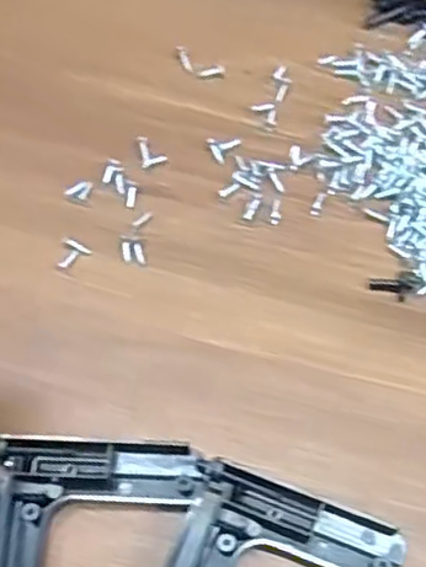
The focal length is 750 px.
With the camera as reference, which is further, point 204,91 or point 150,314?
point 204,91

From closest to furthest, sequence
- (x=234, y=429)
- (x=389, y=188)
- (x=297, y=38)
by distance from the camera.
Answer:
(x=234, y=429), (x=389, y=188), (x=297, y=38)

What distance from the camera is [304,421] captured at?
0.921ft

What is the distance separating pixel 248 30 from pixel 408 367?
0.17m

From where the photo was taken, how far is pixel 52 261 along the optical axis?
30.9 centimetres

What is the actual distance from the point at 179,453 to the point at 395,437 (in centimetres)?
8.2

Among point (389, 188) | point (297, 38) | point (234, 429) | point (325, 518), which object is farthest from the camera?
point (297, 38)

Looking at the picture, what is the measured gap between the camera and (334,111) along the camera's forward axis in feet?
1.10

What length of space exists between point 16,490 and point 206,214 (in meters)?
0.13

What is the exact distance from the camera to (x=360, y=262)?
11.98 inches

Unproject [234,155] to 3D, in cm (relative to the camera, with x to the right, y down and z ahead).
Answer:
(1.0, -5.2, 32.8)

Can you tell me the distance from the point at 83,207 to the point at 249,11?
12.5 centimetres

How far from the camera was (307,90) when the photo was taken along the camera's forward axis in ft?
1.12

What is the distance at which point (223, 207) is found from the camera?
319mm

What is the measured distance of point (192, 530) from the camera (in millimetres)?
247

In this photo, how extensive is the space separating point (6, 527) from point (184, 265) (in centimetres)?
12.2

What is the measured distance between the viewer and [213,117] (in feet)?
1.11

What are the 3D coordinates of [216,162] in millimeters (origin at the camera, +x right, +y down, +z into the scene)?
(2, -49, 328)

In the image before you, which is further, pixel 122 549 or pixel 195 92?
pixel 195 92

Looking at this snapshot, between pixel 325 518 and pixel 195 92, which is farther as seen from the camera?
pixel 195 92

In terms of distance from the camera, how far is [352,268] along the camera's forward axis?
303mm

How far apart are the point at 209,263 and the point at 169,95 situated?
0.08 m

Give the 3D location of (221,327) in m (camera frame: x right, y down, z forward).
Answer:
(0.003, 0.018, 0.298)
